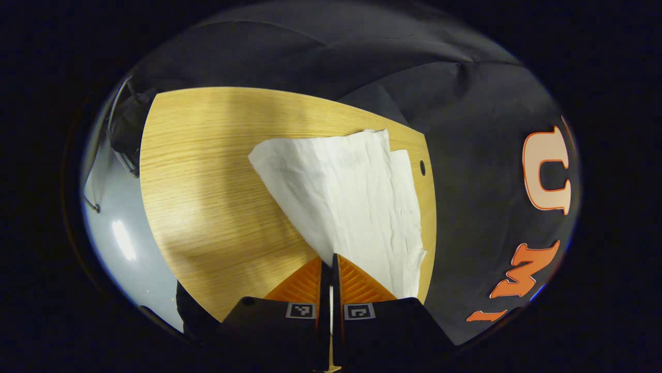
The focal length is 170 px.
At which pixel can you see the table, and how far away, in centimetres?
(217, 171), 12.7 centimeters
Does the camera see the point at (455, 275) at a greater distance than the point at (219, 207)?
yes
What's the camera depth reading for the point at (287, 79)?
44.6 centimeters.
